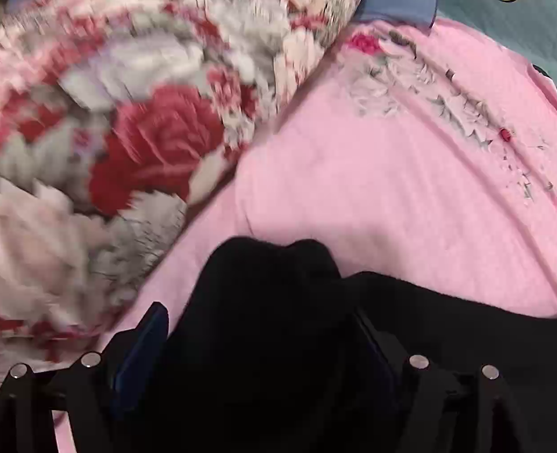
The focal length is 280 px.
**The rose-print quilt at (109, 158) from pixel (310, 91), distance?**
0.199 m

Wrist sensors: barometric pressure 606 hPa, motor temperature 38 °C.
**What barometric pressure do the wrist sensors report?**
The reported barometric pressure is 606 hPa.

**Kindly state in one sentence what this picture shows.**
The picture shows a close view of a dark gripper at a black cloth, with pink and rose-patterned fabrics around it.

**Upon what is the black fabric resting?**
On the pink cloth

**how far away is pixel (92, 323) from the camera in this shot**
0.108 m

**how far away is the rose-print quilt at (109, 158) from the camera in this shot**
0.102 m

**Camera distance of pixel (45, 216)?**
0.082 m

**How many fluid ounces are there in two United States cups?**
16 US fluid ounces

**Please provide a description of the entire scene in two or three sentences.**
A piece of black fabric lies bunched on a pink cloth printed with grey flowers and small red accents. A second fabric with red, pink and white roses fills the upper left. Dark gripper parts with round metallic fasteners are visible along the bottom edge.

